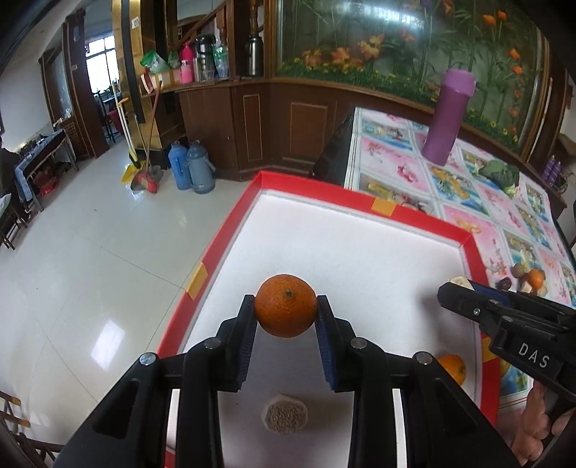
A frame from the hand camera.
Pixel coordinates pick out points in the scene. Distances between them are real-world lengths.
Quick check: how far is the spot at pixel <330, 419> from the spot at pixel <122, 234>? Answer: 163.7 centimeters
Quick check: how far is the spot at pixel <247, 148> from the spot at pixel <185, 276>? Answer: 91.3 centimeters
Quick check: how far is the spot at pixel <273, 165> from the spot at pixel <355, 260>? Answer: 147.4 centimeters
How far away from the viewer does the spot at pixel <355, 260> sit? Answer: 19.1 centimeters
